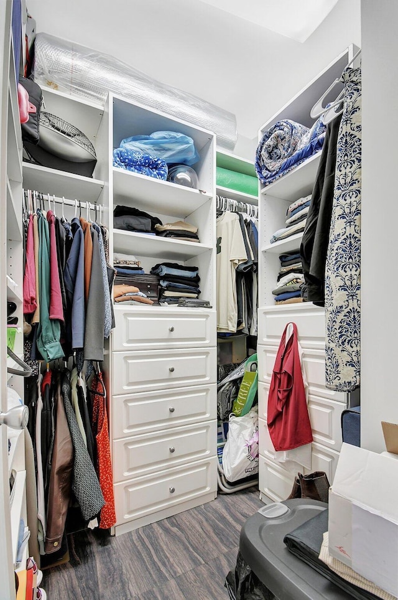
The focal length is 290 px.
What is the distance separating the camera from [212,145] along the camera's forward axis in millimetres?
2010

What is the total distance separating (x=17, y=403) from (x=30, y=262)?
2.25 ft

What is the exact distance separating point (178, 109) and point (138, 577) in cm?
257

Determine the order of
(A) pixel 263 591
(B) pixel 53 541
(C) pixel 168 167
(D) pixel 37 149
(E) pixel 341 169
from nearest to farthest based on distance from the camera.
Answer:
1. (A) pixel 263 591
2. (E) pixel 341 169
3. (B) pixel 53 541
4. (D) pixel 37 149
5. (C) pixel 168 167

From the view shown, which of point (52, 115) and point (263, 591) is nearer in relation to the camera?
point (263, 591)

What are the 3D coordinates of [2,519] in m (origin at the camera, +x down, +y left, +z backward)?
(0.38, 0.34, -0.52)

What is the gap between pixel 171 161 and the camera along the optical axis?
6.46 ft

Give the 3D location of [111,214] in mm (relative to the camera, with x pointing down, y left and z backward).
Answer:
(-478, 492, -1645)

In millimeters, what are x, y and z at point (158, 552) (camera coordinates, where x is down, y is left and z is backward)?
(1232, 199, -1438)

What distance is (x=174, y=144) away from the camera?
1878 mm

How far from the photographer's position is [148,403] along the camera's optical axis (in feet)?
5.47

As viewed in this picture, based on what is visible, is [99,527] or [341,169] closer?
[341,169]

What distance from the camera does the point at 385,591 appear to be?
459mm

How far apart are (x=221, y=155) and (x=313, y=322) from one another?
143 cm

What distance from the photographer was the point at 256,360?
2.14m

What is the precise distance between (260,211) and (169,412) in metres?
1.39

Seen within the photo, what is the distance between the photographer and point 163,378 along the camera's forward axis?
1.72 metres

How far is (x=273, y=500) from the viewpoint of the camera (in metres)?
1.75

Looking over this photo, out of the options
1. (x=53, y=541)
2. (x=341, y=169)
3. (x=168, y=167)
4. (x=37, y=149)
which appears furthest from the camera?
(x=168, y=167)

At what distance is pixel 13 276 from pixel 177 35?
162 centimetres

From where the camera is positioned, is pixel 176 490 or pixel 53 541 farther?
pixel 176 490

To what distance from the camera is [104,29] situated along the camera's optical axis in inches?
65.8

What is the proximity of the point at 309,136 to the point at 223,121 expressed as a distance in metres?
0.80
